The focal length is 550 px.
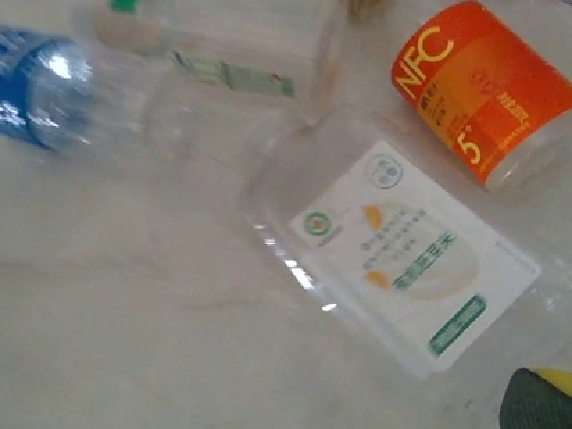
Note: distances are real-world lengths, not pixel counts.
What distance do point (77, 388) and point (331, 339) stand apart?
134mm

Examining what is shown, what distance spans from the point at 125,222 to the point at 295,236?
115mm

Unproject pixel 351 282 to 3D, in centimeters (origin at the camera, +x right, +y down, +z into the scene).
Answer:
(2.7, 2.8, 23.4)

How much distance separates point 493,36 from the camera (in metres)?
0.263

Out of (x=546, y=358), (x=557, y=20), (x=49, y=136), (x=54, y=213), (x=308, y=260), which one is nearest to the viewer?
(x=308, y=260)

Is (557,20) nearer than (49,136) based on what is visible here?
No

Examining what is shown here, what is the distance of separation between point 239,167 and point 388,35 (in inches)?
4.85

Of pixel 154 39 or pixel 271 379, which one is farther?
pixel 154 39

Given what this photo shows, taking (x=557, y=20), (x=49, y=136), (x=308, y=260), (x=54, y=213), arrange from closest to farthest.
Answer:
(x=308, y=260), (x=49, y=136), (x=54, y=213), (x=557, y=20)

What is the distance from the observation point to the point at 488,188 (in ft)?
0.896

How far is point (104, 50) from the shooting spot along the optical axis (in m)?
0.291

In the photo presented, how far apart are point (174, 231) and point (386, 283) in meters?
0.127

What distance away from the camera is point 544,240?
0.949 feet

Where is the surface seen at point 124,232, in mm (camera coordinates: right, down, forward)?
(-92, 10, 304)

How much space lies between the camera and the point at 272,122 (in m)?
0.323

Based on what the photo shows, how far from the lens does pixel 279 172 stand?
255 mm

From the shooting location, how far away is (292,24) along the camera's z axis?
295 mm

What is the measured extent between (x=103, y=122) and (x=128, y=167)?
0.042 metres

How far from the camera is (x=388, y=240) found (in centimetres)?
24.1

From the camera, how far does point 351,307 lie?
236mm

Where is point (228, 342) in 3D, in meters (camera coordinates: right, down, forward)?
(-0.030, 0.065, 0.280)

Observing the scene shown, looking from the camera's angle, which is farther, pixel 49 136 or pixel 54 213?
pixel 54 213

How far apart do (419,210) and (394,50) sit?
131 millimetres
